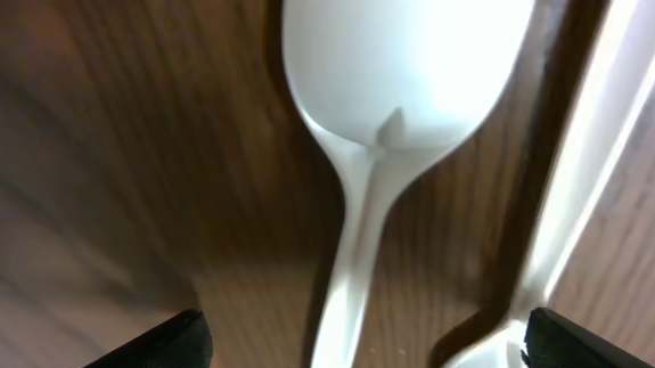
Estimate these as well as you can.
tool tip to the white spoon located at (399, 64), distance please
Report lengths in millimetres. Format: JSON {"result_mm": 67}
